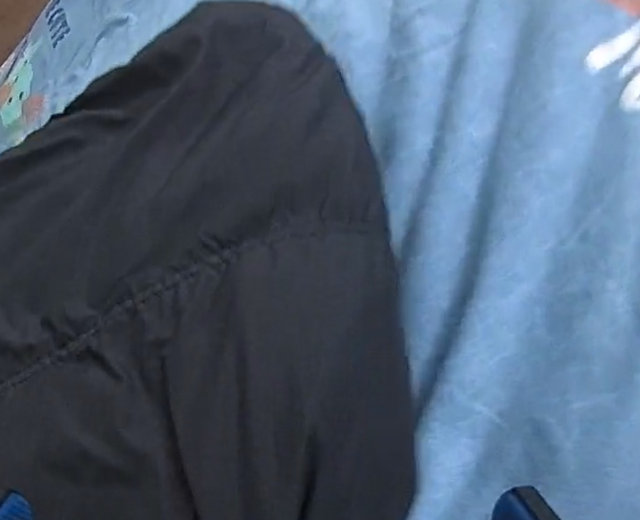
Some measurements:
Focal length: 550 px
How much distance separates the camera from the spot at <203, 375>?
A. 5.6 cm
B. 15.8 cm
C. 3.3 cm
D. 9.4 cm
B. 15.8 cm
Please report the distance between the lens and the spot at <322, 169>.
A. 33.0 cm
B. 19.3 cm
B. 19.3 cm
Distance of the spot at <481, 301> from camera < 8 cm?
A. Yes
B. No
B. No
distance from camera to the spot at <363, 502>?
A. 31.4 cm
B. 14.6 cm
B. 14.6 cm
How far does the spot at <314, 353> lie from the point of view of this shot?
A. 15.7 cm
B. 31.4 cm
A. 15.7 cm
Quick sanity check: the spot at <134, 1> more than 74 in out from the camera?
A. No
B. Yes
A. No
